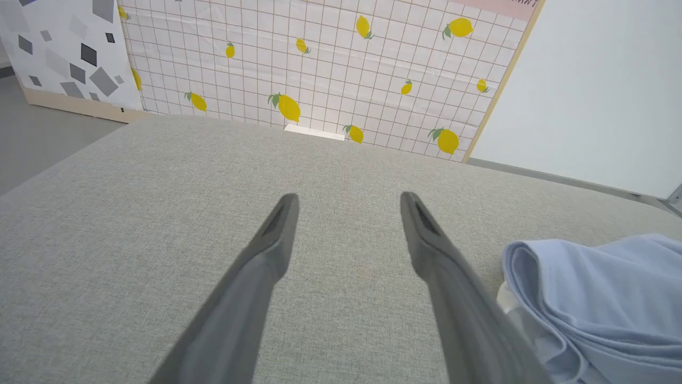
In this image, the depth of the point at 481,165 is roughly 119 centimetres.
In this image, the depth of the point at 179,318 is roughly 18 centimetres.
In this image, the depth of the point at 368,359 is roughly 18 centimetres.
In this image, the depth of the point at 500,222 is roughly 32 centimetres.
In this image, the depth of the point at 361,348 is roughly 18 centimetres.
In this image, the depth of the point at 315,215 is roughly 28 centimetres.
